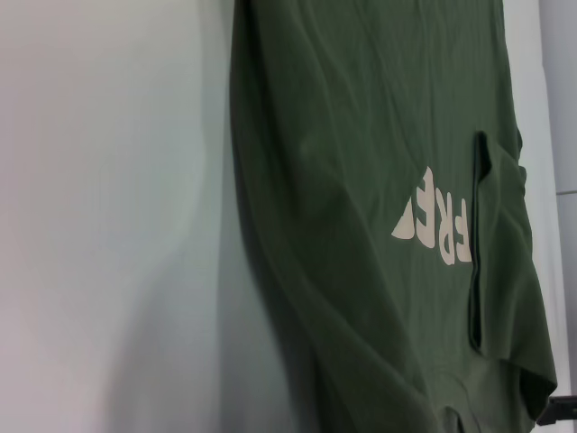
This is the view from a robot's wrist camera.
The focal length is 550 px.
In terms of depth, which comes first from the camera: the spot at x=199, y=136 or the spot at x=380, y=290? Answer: The spot at x=199, y=136
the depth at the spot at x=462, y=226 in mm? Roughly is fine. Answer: 391 mm
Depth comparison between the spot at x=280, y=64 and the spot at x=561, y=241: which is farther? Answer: The spot at x=561, y=241
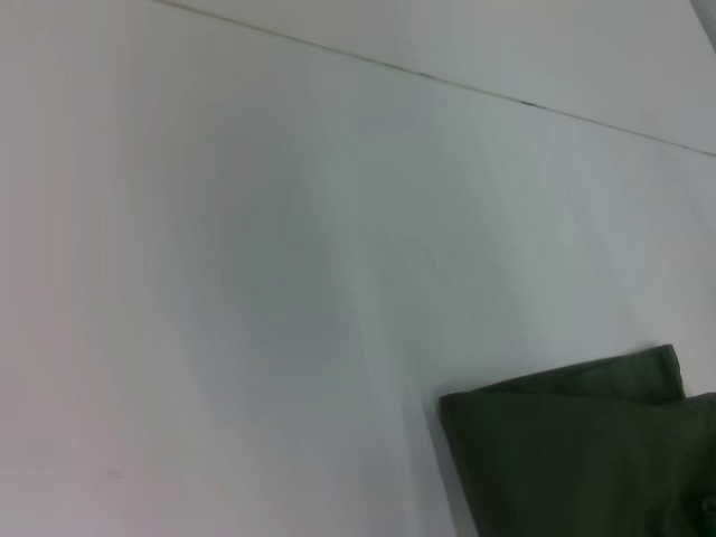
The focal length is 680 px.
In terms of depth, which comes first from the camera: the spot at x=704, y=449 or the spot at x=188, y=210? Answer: The spot at x=188, y=210
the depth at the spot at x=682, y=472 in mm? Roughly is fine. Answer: 409 mm
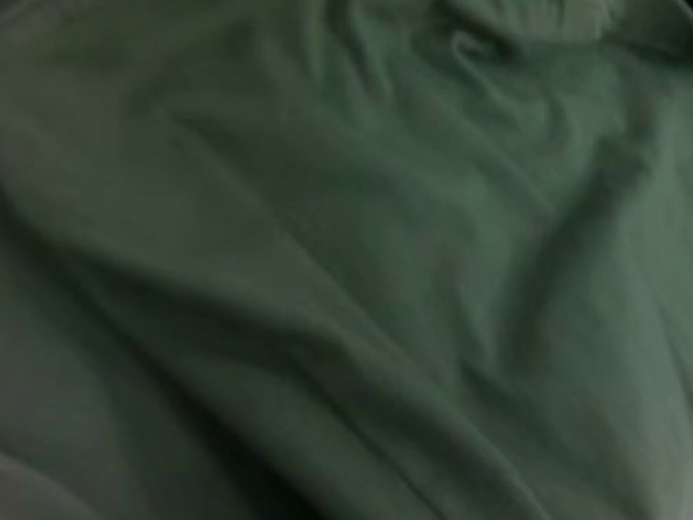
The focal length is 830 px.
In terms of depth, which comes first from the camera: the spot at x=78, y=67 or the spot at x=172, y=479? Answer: The spot at x=172, y=479
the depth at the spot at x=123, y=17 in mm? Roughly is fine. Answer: 241 mm
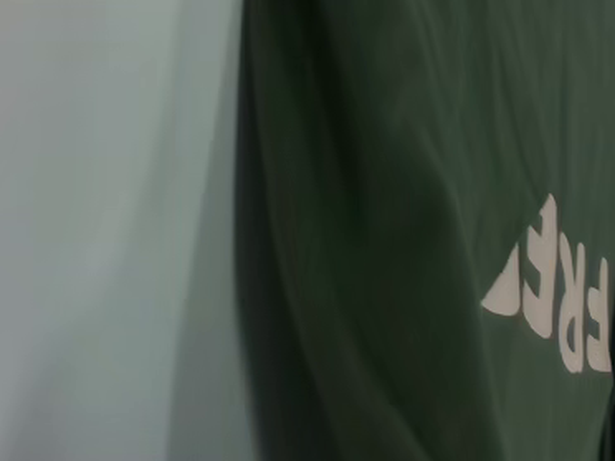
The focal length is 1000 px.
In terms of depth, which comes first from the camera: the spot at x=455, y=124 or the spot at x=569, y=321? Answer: The spot at x=455, y=124
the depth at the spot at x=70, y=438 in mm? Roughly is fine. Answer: 143 mm
